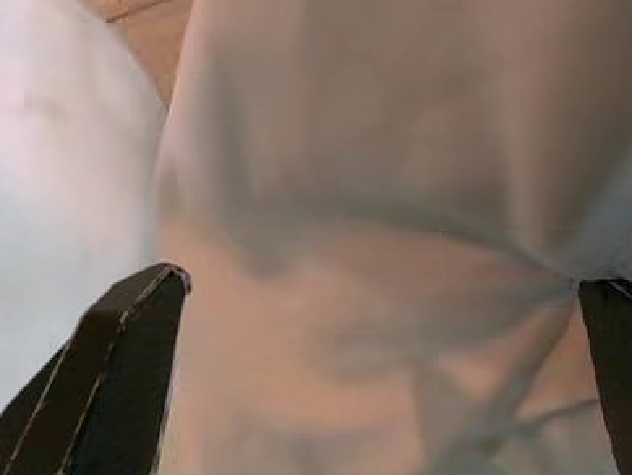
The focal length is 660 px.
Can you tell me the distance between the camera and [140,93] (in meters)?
0.305

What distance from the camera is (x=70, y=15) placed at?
29.8 centimetres

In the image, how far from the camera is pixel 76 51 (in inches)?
11.72

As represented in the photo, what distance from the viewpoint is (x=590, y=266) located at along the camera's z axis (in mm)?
94

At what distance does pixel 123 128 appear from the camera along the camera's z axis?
29.8 cm

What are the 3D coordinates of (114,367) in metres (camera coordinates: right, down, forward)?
(-0.024, 0.016, 0.082)

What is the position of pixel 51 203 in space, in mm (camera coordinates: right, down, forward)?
(-122, -16, 308)

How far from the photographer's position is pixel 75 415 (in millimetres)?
75

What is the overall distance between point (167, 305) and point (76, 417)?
3.4 cm

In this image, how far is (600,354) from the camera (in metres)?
0.099

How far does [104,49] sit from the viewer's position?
299 mm

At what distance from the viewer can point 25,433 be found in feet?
0.234

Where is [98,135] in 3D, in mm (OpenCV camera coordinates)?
(-97, -46, 298)
